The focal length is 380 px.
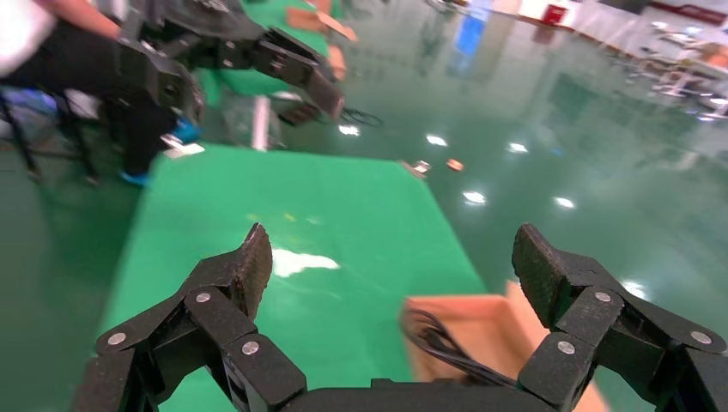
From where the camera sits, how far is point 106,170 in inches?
72.43

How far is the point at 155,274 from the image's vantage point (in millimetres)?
547

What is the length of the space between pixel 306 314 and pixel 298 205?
9.99 inches

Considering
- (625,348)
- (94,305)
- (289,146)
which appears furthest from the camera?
(289,146)

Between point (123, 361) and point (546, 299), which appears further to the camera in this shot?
point (546, 299)

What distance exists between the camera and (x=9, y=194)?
159.0 cm

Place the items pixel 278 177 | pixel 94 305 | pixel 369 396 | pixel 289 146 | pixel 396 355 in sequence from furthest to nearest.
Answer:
pixel 289 146 > pixel 94 305 > pixel 278 177 > pixel 396 355 > pixel 369 396

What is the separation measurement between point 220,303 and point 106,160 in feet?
7.297

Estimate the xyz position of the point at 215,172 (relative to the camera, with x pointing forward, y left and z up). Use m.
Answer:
(0.762, 0.309, 0.078)

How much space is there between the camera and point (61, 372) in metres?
1.143

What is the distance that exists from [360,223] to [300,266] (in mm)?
169

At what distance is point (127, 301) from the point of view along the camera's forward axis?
0.503 metres

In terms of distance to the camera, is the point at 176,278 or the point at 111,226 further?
the point at 111,226

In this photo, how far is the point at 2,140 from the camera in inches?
71.35

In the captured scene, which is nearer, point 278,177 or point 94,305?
point 278,177

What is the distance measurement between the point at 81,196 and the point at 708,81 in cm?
627.9

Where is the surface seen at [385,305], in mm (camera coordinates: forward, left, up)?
(606, -31, -154)

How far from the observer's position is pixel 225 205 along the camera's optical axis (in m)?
0.693

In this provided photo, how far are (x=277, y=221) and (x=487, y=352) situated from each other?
1.378ft

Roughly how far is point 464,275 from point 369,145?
6.429 ft

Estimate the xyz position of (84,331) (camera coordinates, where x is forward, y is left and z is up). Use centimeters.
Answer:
(124.7, 94.8, -40.9)

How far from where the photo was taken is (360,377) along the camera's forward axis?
50.1 centimetres

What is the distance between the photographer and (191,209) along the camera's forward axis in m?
0.664
